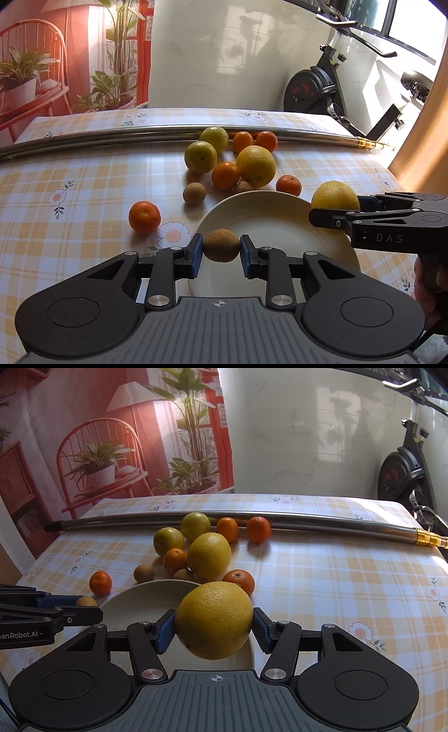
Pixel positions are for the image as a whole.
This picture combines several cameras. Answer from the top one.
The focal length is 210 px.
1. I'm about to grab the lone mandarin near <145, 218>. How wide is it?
36 mm
